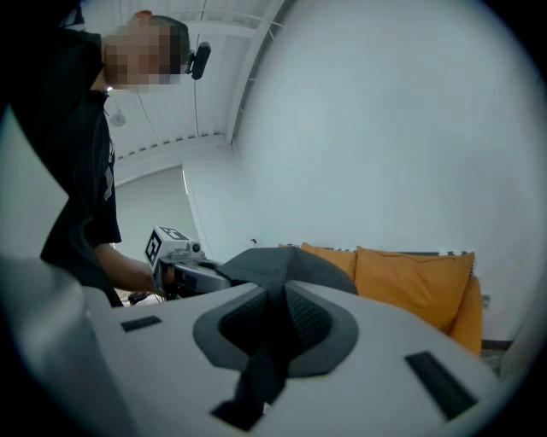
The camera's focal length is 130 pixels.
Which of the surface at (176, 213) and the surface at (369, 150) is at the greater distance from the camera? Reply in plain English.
The surface at (176, 213) sits farther back.

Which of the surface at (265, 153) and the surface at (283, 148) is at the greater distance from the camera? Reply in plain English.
The surface at (265, 153) sits farther back.

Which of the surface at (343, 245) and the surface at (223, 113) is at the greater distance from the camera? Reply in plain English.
The surface at (223, 113) sits farther back.

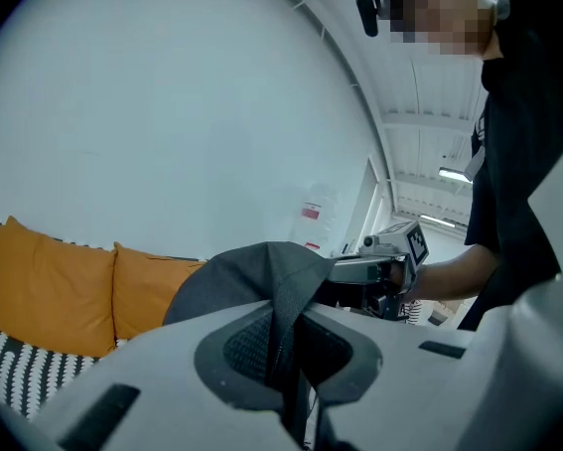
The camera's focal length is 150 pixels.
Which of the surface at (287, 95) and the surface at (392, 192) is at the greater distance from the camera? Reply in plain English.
The surface at (392, 192) sits farther back.

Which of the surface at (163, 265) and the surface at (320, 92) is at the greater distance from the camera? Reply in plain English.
The surface at (320, 92) sits farther back.

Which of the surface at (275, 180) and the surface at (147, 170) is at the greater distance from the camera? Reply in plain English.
The surface at (275, 180) sits farther back.

